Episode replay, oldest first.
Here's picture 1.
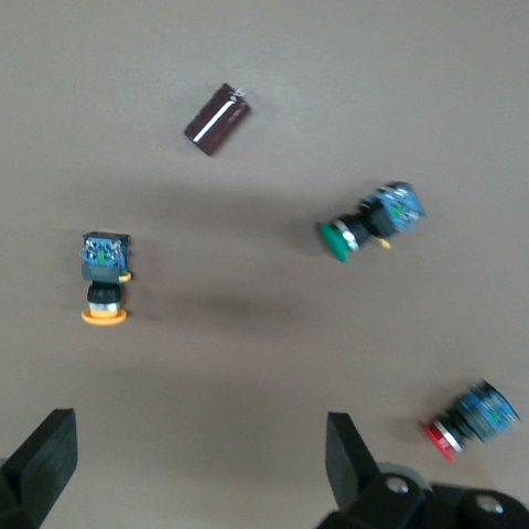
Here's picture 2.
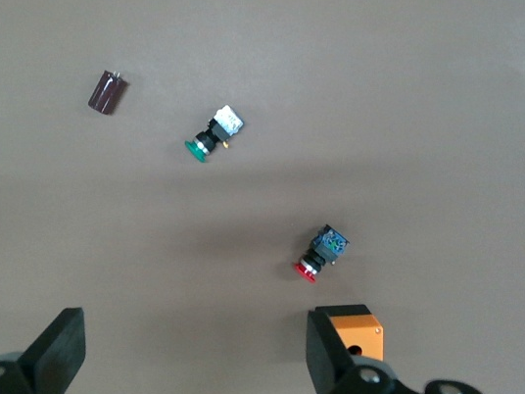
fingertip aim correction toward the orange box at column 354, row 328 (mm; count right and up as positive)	186, -174
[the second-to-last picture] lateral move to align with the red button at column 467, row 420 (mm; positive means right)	233
